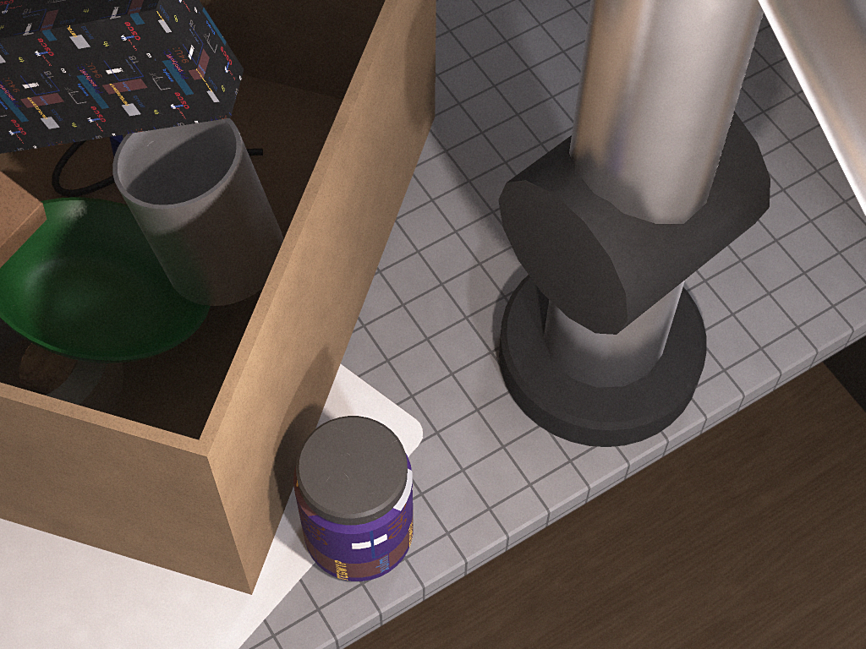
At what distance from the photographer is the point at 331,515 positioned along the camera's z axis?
2.779 feet

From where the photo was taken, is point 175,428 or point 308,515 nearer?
point 308,515

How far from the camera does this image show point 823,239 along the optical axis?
107.0 cm

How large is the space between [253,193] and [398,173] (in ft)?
0.50

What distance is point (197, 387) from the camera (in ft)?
3.29

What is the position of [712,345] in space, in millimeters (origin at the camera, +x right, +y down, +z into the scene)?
(197, 15, 1027)

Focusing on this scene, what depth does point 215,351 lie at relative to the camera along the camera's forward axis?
40.07 inches

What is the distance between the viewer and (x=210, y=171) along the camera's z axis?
0.97 meters

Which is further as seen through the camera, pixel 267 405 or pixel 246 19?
pixel 246 19

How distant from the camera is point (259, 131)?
3.641 ft

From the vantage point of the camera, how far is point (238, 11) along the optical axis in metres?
1.07

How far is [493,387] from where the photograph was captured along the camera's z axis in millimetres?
1010

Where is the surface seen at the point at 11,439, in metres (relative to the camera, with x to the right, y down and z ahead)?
(-0.236, 0.064, 0.813)

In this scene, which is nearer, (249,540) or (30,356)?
(249,540)

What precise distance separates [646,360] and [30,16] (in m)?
0.44

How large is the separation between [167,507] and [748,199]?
0.38 meters

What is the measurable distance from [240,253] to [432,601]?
101.9cm
